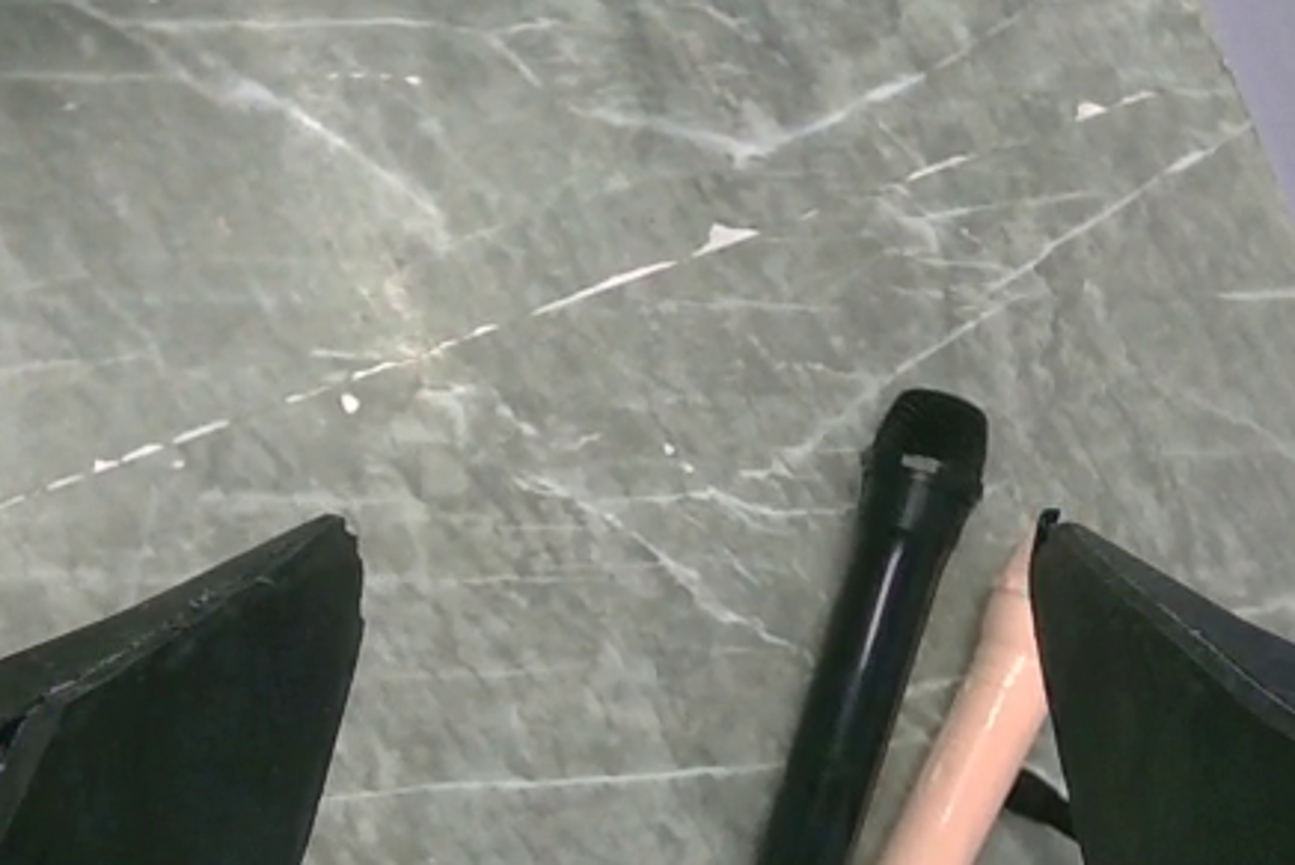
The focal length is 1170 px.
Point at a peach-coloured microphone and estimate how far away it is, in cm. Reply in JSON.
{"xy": [999, 711], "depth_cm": 45.5}
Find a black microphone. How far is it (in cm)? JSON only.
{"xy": [922, 488], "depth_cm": 44.7}
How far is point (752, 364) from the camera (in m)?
0.48
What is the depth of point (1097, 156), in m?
0.55
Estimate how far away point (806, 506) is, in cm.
47.9
